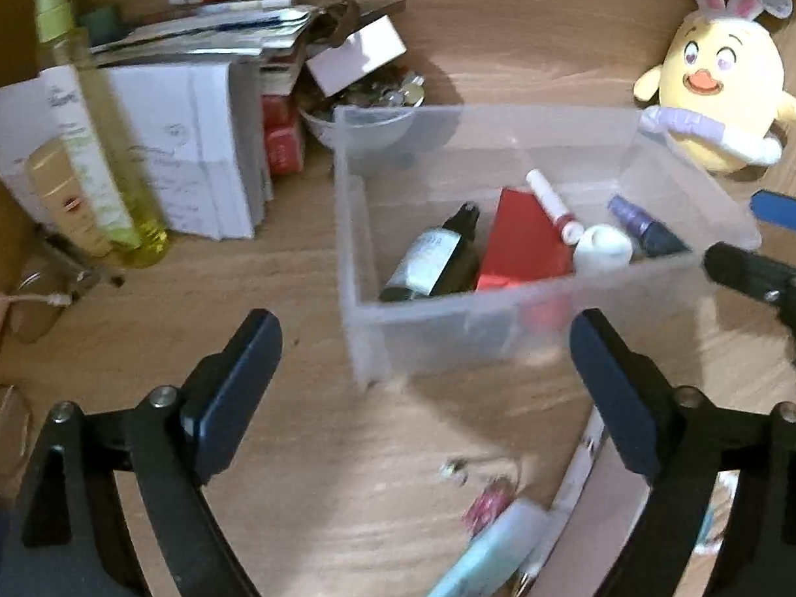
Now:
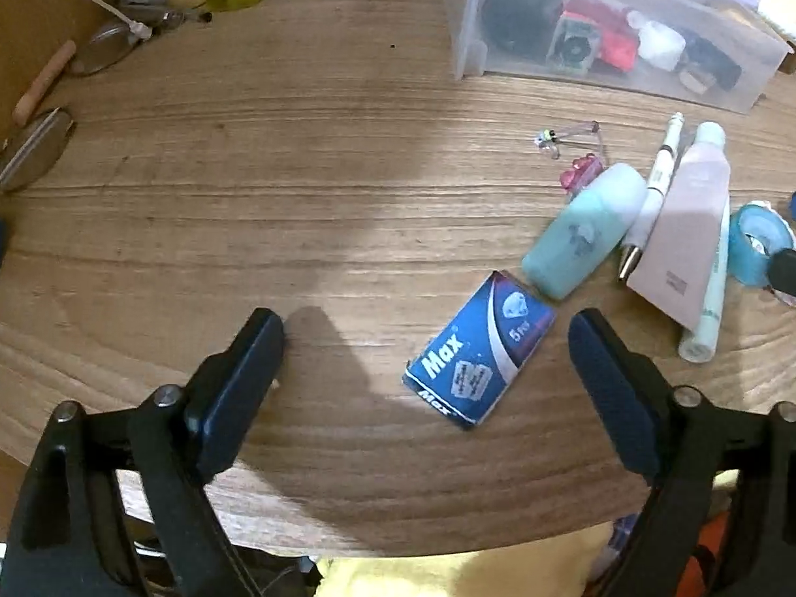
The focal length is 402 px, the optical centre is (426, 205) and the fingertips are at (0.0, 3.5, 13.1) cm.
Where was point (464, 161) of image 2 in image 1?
[370, 503]
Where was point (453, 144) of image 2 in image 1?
[358, 486]
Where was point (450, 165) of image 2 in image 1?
[356, 510]
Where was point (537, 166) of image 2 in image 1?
[442, 498]
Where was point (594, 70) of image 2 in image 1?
[518, 343]
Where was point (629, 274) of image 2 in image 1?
out of view
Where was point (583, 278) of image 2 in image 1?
out of view
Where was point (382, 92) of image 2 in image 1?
[288, 420]
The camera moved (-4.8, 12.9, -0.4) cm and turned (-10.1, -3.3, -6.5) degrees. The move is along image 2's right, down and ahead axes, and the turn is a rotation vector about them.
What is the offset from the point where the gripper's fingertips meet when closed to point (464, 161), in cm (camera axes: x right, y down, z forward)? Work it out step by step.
Match in image 1: (370, 503)
Lens distortion: too large to triangulate
Estimated depth ≈ 17.7 cm
Right of the camera = (x - centre x) · depth / focal length = (464 - 426) · 17.7 / 402 = 1.7 cm
Down from the camera = (y - centre y) · depth / focal length = (161 - 205) · 17.7 / 402 = -1.9 cm
From the fingertips = (right, down, depth) - fingertips = (1.7, -1.9, 17.7) - (0.0, 3.5, 13.1) = (1.7, -5.4, 4.6) cm
Between the fingers? no
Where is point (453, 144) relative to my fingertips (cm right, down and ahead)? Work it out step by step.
Match in image 1: (358, 486)
Lens distortion: too large to triangulate
Estimated depth ≈ 18.3 cm
Right of the camera = (x - centre x) · depth / focal length = (453 - 426) · 18.3 / 402 = 1.2 cm
Down from the camera = (y - centre y) · depth / focal length = (144 - 205) · 18.3 / 402 = -2.8 cm
From the fingertips = (right, down, depth) - fingertips = (1.2, -2.8, 18.3) - (0.0, 3.5, 13.1) = (1.2, -6.3, 5.2) cm
Between the fingers? no
